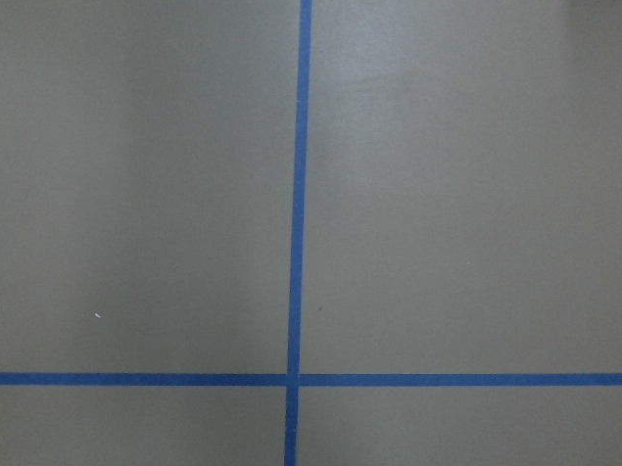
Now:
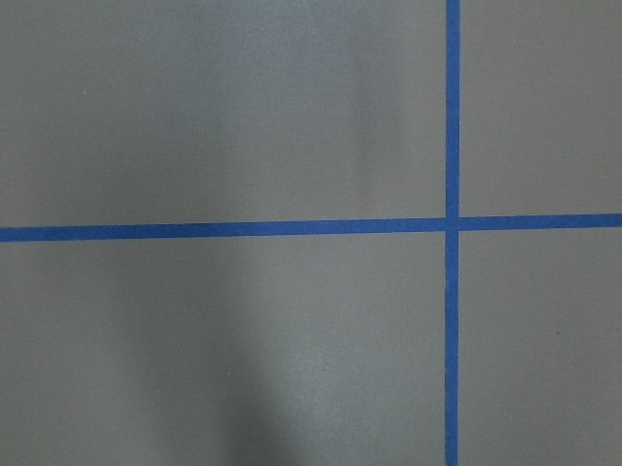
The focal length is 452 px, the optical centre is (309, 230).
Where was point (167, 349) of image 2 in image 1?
out of view
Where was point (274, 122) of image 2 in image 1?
[609, 289]
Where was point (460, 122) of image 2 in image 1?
out of view
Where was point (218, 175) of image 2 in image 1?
[565, 332]
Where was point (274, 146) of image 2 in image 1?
[609, 308]
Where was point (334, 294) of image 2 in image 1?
out of view
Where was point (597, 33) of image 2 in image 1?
out of view
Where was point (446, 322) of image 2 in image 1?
out of view
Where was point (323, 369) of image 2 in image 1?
out of view
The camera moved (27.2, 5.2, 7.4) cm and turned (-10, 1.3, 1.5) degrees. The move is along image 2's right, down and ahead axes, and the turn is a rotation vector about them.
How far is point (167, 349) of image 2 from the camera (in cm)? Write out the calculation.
In image 1: out of view, so can't triangulate
Depth ≈ 32.7 cm
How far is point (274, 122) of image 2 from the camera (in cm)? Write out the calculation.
In image 1: (609, 289)
Lens distortion: small
Corrected for the turn = (609, 289) rotated by (10, -1.3, -1.5) degrees = (593, 202)
Parallax in x = 593 − 274 = 319 px
Pixels from centre = 593 − 309 = 284 px
Depth = (focal length × move right − pixels from centre × move ahead) ÷ parallax = (452 × 27.2 − 284 × 7.4) ÷ 319 = (12294.4 − 2101.6) ÷ 319 = 10192.8 ÷ 319 = 32.0 cm
